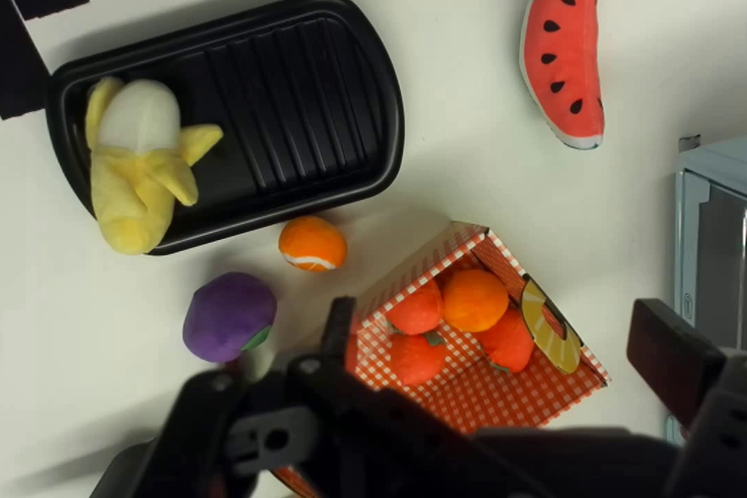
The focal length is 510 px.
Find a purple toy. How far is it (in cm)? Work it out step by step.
Position in the image: (229, 316)
Opposite edges: (185, 343), (271, 289)
Span in the image = √((271 - 185)² + (343 - 289)²) = 102 px
Physical span ≈ 8.2 cm
Depth = focal length · physical span / span in the image = 510 · 8.2 / 102 = 41.0 cm
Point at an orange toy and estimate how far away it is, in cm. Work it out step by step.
Position in the image: (475, 300)
Opposite edges: (443, 300), (509, 300)
Span in the image = 509 - 443 = 66 px
Physical span ≈ 5.7 cm
Depth = focal length · physical span / span in the image = 510 · 5.7 / 66 = 44.0 cm
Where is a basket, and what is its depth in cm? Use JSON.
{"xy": [502, 400], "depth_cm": 46.4}
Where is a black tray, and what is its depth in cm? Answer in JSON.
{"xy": [315, 104], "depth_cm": 39.9}
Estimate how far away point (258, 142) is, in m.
0.408
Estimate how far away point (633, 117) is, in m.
0.433
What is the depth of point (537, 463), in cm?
8.8
